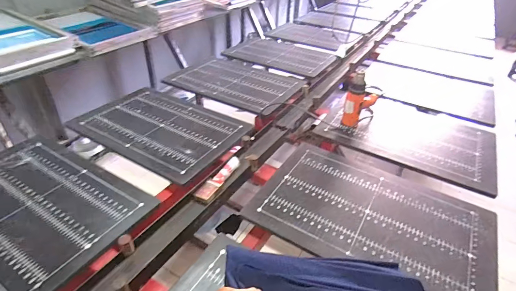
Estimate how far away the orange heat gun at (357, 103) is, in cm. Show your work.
Endpoints: (364, 71), (349, 128)
Real size ~ 23.1 cm
Size in the image = sqrt((364 - 349)**2 + (128 - 71)**2) = 59 px
Focal length ~ 310 px
Distance = focal length * real size / size in the image = 310 * 23.1 / 59 = 121.4 cm
